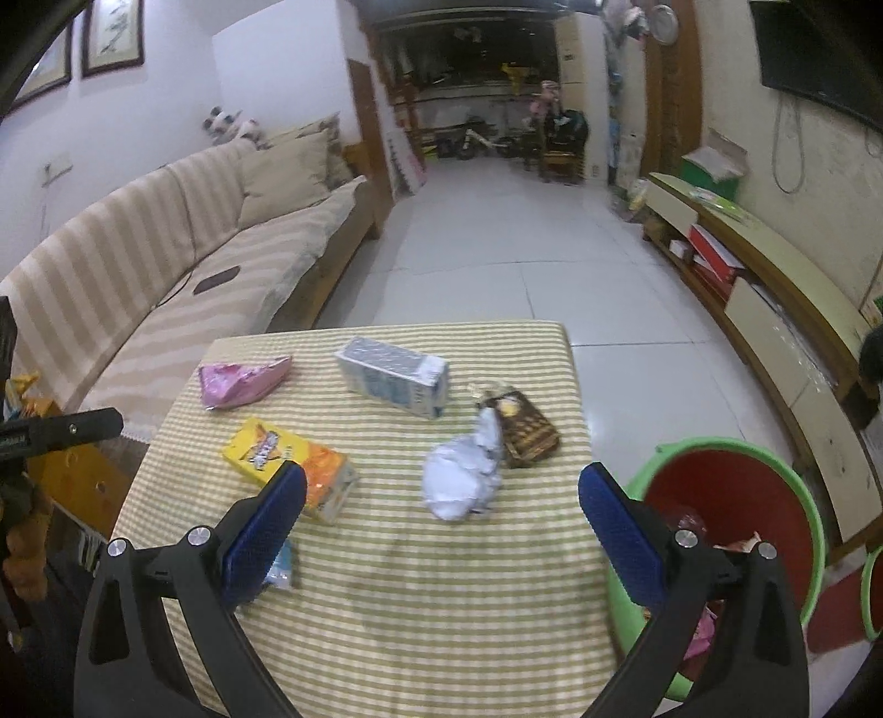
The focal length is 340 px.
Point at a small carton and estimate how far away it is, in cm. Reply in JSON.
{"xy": [403, 377], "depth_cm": 31.6}
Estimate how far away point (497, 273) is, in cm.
145.0
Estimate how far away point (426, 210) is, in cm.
222.5
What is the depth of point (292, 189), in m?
1.285
